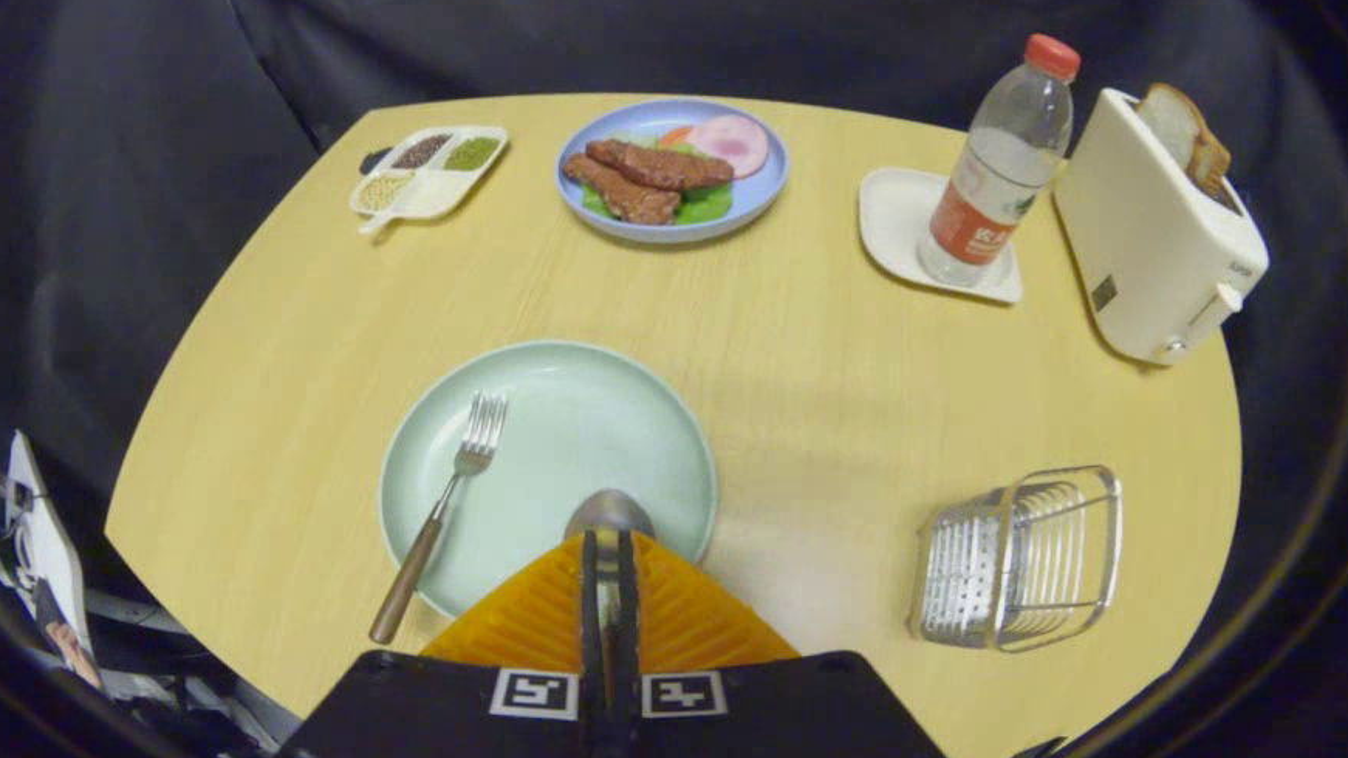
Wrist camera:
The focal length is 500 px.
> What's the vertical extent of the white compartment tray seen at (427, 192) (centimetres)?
As it sits, the white compartment tray seen at (427, 192) is 2.0 cm tall.
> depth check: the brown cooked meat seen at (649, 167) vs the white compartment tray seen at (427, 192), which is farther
Of the brown cooked meat seen at (649, 167) and the white compartment tray seen at (427, 192), the more remote from the camera is the white compartment tray.
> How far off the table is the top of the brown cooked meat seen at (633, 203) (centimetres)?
Measured up from the table, the highest point of the brown cooked meat seen at (633, 203) is at 3.2 cm.
